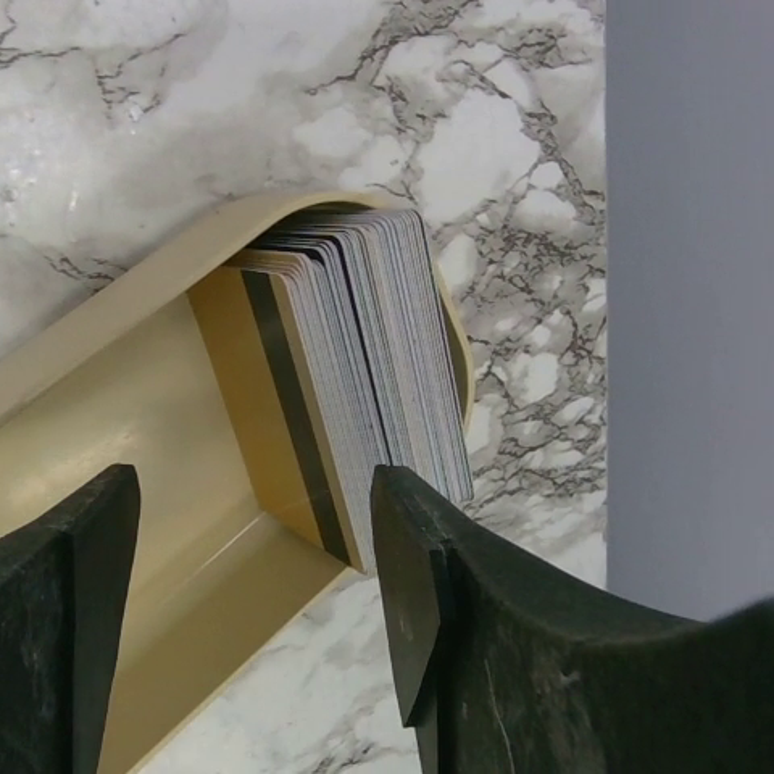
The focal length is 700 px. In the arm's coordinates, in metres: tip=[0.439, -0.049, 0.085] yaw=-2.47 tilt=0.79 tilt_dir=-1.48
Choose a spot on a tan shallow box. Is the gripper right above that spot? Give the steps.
Tan shallow box: pixel (100, 395)
Spot straight below the gripper: (154, 408)
Offset right in the picture: about -0.015 m
Offset up in the picture: about 0.007 m
Picture right, in the arm's axes = (cos(yaw), sin(yaw)) = (cos(-2.47), sin(-2.47)) = (-0.783, -0.622)
Picture up, in the arm's axes = (-sin(yaw), cos(yaw)) = (0.622, -0.783)
Move = offset right * picture right + offset up * picture up = -0.015 * (-0.783, -0.622) + 0.007 * (0.622, -0.783) = (0.016, 0.004) m
Target = tip + move = (0.439, -0.049) + (0.016, 0.004) = (0.455, -0.045) m
Distance to move = sqrt(0.016^2 + 0.004^2) = 0.016 m
Lined up (within 0.02 m)? 0.016 < 0.02, so yes
